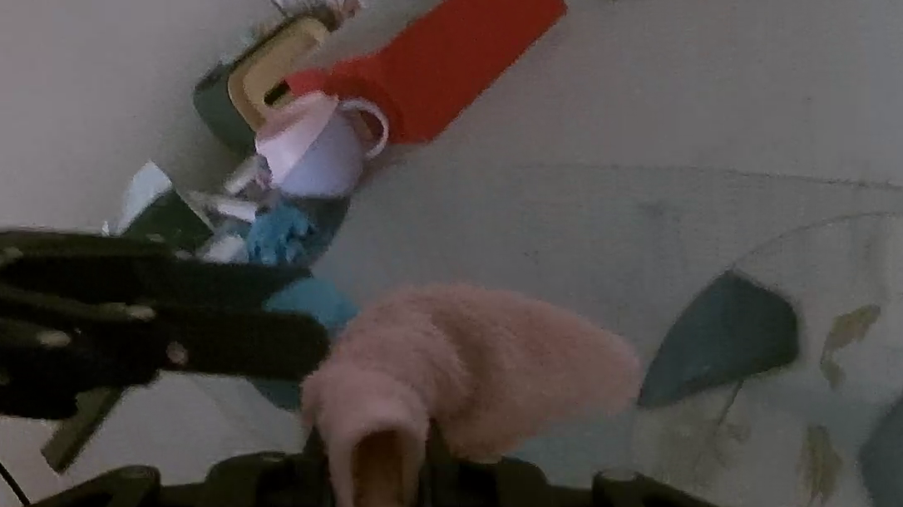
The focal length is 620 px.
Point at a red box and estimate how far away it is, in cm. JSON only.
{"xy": [449, 28], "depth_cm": 57.9}
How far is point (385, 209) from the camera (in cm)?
55.2
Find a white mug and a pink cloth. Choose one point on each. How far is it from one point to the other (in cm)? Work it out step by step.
White mug: at (315, 152), depth ≈ 56.1 cm
Pink cloth: at (495, 366), depth ≈ 14.3 cm
Offset in the image plane ≈ 17.1 cm
Depth offset = 56.1 - 14.3 = 41.8 cm
Distance = sqrt(offset in the image plane^2 + depth offset^2) = sqrt(17.1^2 + 41.8^2) = 45.2 cm
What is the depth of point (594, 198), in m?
0.403
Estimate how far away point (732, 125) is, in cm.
37.2
